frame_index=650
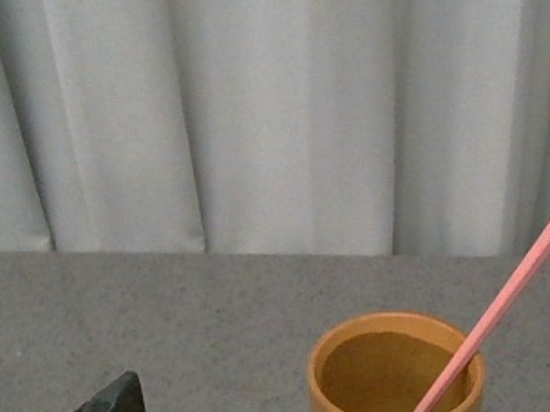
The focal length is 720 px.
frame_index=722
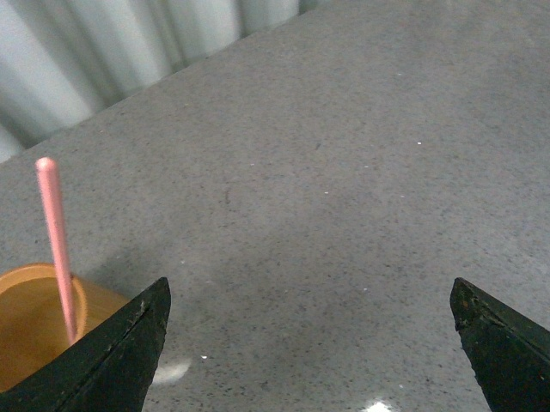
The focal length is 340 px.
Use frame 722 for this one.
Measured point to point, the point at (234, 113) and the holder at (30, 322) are 31.8 centimetres apart.
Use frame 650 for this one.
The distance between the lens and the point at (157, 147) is 61.6 centimetres.
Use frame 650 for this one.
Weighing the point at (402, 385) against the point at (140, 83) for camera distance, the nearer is the point at (402, 385).
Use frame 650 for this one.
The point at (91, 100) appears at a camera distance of 59.4 centimetres.
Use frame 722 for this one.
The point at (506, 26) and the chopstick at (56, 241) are 63.8 centimetres apart.
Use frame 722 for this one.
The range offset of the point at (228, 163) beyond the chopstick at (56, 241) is 23.2 centimetres.
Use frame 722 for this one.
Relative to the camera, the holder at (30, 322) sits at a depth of 24.7 centimetres.
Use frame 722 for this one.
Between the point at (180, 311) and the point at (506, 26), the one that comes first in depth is the point at (180, 311).
